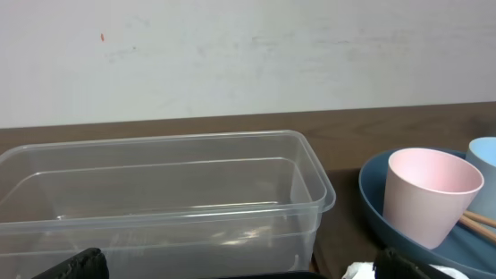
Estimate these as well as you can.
1. In the direction the fingers point, how far is the light blue cup at 494,155 ahead of the jaws? Roughly is fine.
8in.
2. Figure out the distance from the fingertips to the pink cup at 435,182. Roughly is fine.
11in.
3. How far should you strafe to line up with the light blue cup at 494,155? Roughly is fine.
Right: 11in.
4. In the direction the fingers point, how far is the blue plate at 466,253 ahead of the jaws? Roughly is fine.
6in.
5. Which way must you shift to be aligned with the blue plate at 466,253: left or right?
Right.
